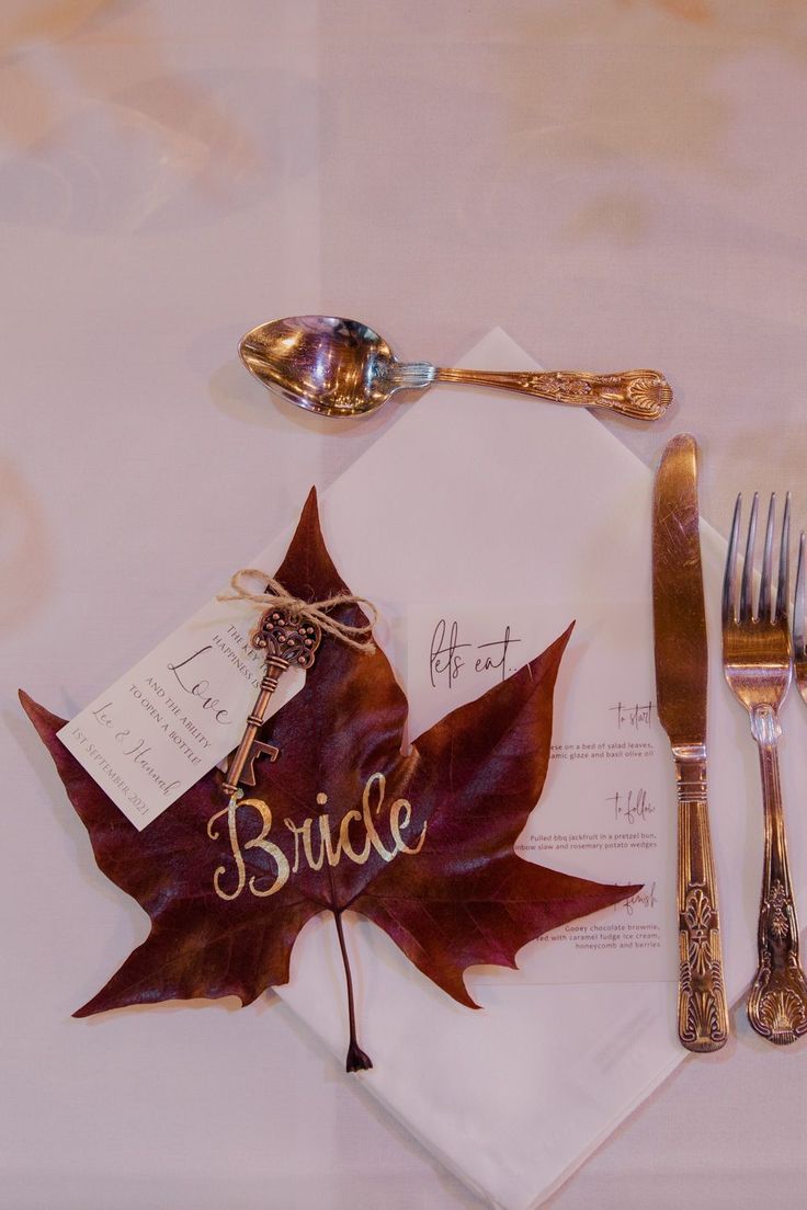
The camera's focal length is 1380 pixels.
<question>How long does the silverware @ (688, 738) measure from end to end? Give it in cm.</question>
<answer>Best guess, 23.1 centimeters.</answer>
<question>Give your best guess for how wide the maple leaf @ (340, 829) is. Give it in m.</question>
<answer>Around 0.213 meters, I'd say.</answer>
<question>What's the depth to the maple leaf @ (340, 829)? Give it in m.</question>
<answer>I'd say 0.518 meters.</answer>
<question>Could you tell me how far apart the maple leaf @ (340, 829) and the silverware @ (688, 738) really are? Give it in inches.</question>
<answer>About 5.3 inches.</answer>
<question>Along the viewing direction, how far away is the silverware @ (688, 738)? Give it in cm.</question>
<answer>52.1 centimeters, roughly.</answer>
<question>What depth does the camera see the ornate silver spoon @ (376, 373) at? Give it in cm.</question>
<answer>Roughly 56.1 centimeters.</answer>
